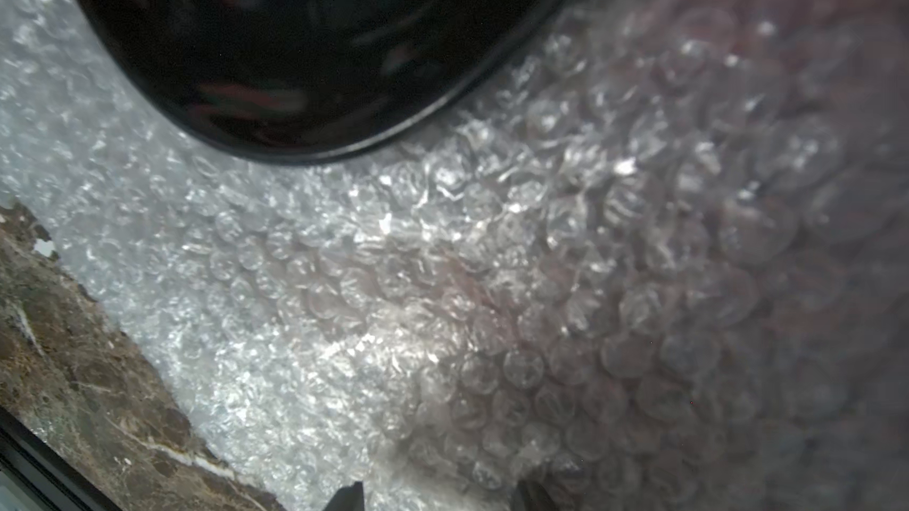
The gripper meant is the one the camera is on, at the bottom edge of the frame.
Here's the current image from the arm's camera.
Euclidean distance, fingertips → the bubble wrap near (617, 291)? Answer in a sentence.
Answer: It's 6.8 centimeters.
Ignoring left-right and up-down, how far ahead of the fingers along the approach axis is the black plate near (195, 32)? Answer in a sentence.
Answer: That'd be 4.4 centimeters.
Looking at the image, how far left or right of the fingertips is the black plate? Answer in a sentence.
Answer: It comes to 6.0 centimeters left.
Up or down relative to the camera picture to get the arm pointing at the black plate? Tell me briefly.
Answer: Up, in its own frame.
